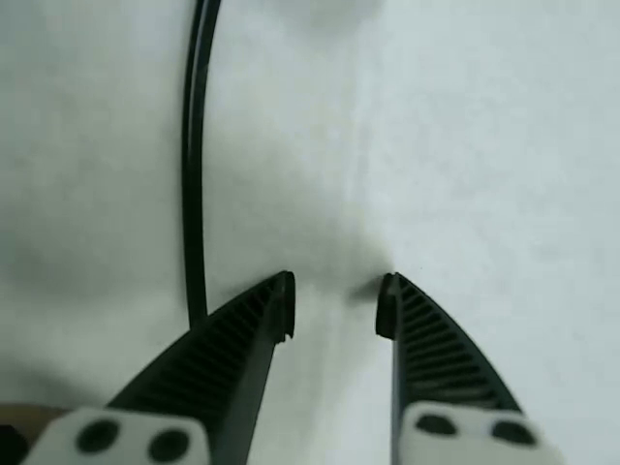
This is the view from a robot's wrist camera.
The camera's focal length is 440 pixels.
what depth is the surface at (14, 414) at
approximately 0.130 m
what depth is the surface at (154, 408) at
approximately 0.079 m
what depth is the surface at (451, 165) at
approximately 0.115 m
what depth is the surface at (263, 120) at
approximately 0.106 m
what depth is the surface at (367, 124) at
approximately 0.109 m
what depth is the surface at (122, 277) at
approximately 0.118 m
